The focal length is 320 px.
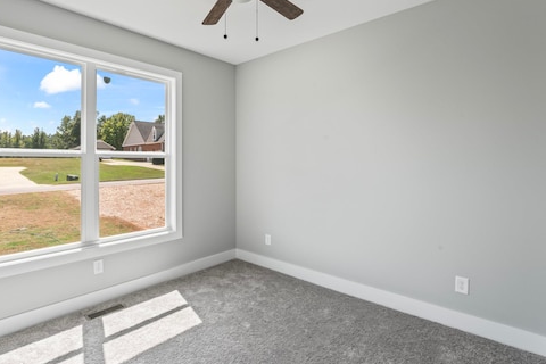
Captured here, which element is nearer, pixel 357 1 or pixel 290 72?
pixel 357 1

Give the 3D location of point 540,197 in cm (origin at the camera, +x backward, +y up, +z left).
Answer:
(-229, -9, -177)

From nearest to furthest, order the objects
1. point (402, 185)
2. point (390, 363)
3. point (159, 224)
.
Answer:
1. point (390, 363)
2. point (402, 185)
3. point (159, 224)

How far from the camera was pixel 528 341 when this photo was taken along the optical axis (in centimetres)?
239

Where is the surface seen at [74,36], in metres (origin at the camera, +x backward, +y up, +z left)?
(-2.58, 1.26, 1.73)

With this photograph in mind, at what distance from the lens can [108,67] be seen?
114 inches

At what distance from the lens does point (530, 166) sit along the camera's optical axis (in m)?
2.30

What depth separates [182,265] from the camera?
358 centimetres

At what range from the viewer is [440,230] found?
8.85ft

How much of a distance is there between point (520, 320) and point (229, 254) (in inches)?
112

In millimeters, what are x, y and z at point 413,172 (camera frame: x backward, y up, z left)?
(-2812, 91, -1177)

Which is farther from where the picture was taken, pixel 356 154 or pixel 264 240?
pixel 264 240

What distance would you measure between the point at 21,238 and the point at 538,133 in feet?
12.7

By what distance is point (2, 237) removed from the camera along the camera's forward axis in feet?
7.74

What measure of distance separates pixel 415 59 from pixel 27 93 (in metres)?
3.23

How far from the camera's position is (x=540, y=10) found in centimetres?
220

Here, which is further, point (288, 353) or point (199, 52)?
point (199, 52)

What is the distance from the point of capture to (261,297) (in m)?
3.10

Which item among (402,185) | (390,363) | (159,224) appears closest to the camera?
(390,363)

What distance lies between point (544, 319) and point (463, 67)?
182 cm

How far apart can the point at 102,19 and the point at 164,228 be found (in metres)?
2.17

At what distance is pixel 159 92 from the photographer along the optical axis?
11.1 feet

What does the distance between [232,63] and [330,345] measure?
10.7 ft
